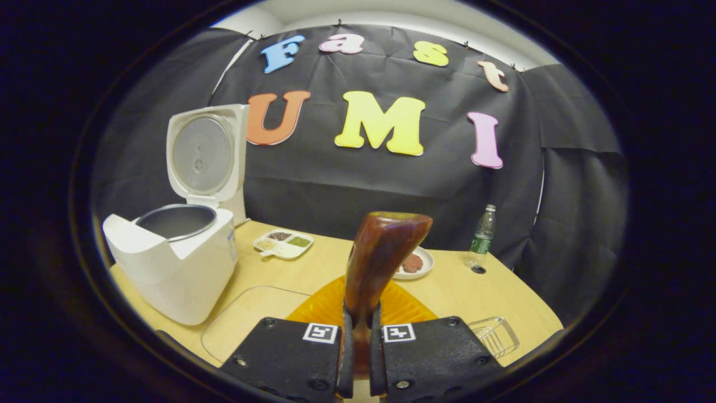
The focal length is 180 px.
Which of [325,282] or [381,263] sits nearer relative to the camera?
[381,263]

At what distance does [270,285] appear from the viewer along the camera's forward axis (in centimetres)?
32.3

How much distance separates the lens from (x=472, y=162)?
2.193ft

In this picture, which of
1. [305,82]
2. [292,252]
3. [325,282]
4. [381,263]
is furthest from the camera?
[305,82]

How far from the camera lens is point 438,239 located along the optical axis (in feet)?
2.42

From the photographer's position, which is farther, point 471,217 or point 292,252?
point 471,217

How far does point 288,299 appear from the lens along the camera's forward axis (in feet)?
0.97

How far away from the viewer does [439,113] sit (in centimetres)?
65.9

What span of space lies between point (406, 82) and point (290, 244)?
35.82 inches

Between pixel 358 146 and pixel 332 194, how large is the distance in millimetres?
242

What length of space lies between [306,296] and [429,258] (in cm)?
38.4

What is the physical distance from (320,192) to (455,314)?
0.65 m

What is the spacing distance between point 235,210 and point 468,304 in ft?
2.60

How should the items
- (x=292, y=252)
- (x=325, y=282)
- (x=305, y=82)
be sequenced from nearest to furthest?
(x=325, y=282) < (x=292, y=252) < (x=305, y=82)

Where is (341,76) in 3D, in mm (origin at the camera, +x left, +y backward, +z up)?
(88, -628, 667)

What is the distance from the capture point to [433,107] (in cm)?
65.8

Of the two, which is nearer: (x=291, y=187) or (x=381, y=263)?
(x=381, y=263)

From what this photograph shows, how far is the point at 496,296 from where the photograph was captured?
1.018 ft

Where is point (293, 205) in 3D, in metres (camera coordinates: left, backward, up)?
(0.275, -0.712, -0.005)

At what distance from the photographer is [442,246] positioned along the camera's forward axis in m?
0.74

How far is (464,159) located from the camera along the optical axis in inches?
26.44

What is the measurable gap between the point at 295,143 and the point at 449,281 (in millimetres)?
775

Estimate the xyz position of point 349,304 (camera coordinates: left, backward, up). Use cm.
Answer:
(0.6, -8.8, -6.5)
